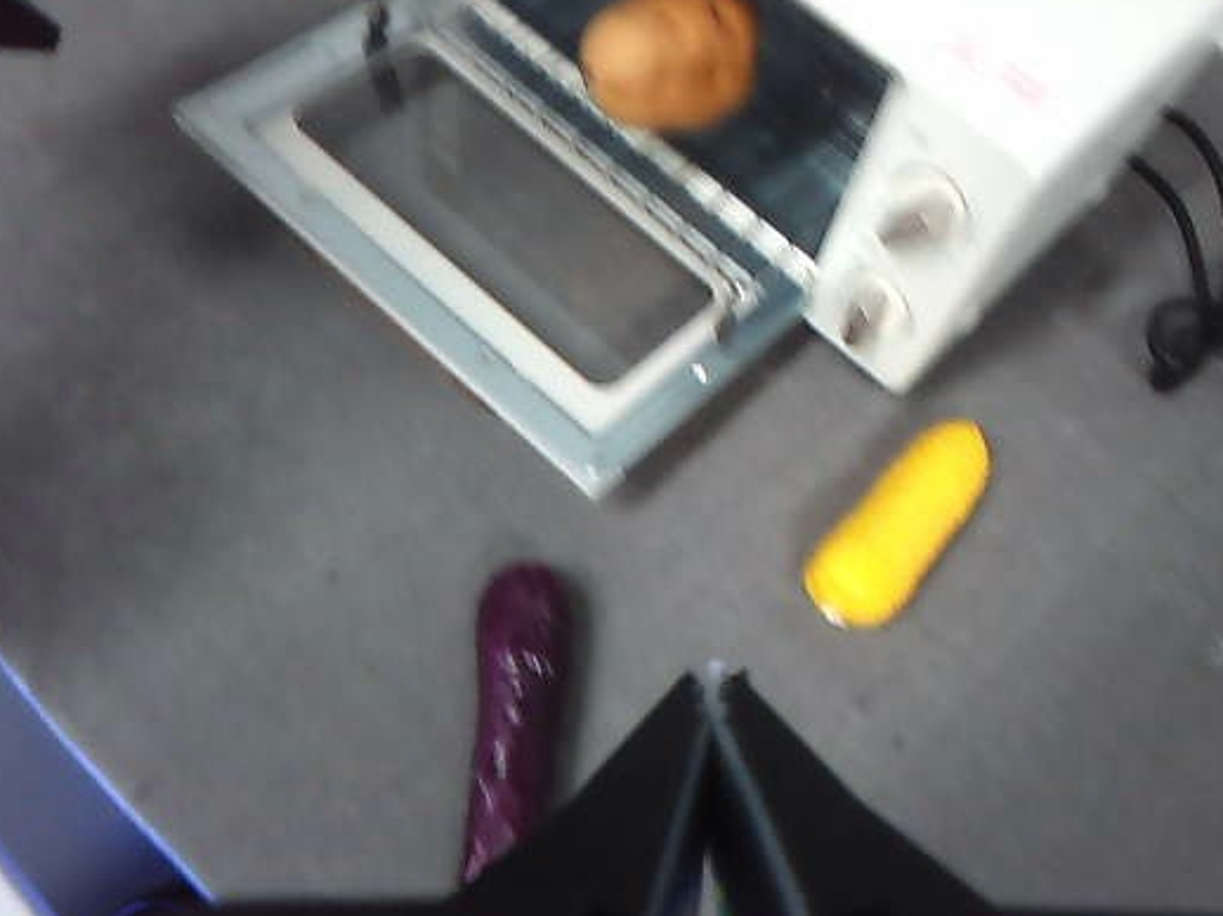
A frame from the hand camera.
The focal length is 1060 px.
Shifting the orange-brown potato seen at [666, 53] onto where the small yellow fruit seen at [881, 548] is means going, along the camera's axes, 3.9in to the right, 8.7in down and 1.3in forward.
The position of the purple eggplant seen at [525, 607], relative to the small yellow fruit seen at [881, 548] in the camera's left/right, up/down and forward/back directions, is 6.4in to the left, 0.9in down and 1.5in back.
